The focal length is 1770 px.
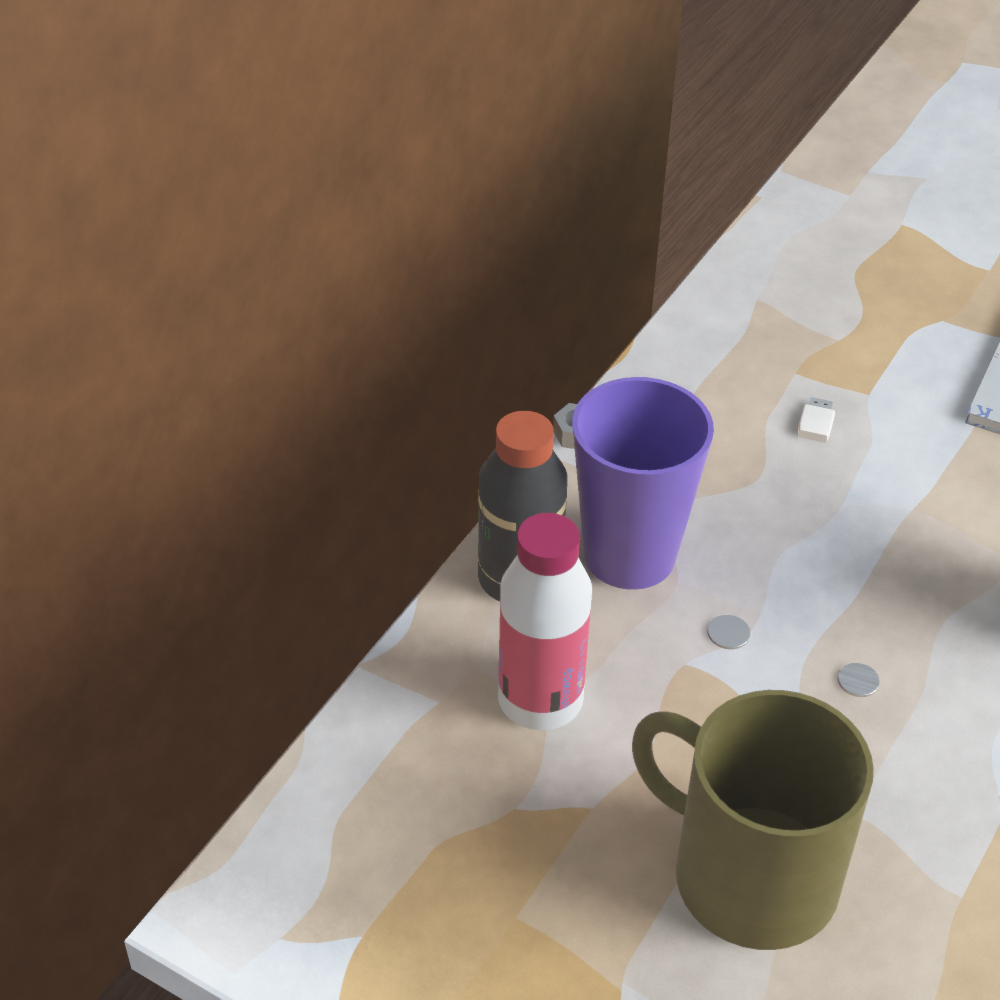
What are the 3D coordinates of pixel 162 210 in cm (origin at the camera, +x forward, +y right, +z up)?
(116.5, -22.2, 19.1)

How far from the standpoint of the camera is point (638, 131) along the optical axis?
6.087ft

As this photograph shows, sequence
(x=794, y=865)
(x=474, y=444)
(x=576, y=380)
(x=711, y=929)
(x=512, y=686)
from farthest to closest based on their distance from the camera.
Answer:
(x=576, y=380), (x=474, y=444), (x=512, y=686), (x=711, y=929), (x=794, y=865)

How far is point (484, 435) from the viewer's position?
5.930 ft

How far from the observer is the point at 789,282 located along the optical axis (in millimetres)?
1193

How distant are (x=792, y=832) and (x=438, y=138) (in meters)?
0.843

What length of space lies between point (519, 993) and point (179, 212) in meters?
0.597

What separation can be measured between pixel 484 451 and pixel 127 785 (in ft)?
1.845

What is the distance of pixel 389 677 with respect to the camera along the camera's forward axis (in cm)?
95.3

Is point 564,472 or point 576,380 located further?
point 576,380

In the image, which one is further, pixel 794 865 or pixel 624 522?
pixel 624 522

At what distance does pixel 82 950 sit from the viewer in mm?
1471

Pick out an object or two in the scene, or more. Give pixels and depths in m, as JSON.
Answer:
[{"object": "plug", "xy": [816, 420], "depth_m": 1.089}, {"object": "bottle", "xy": [516, 491], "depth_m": 0.931}]

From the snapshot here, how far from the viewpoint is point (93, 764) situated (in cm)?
136.7

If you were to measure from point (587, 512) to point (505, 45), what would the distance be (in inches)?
26.36

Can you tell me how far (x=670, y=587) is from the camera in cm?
100.1

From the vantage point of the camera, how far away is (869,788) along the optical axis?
2.595 ft

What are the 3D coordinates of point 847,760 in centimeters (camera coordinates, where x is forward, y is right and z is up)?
(82.7, 16.2, -12.2)
